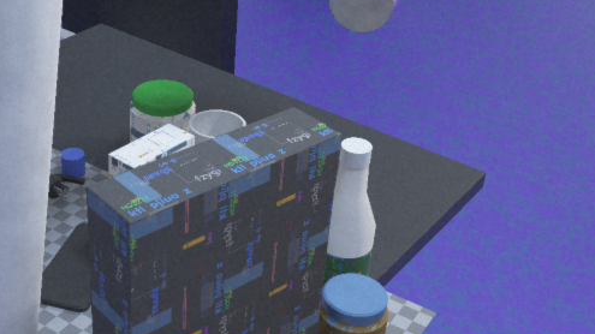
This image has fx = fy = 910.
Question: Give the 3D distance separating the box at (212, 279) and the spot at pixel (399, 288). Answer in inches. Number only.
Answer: 68.8

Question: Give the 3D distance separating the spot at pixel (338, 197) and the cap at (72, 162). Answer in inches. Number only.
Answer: 17.5

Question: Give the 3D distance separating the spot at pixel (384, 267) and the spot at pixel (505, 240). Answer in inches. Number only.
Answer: 63.1

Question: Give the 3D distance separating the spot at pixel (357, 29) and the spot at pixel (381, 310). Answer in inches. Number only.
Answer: 12.3

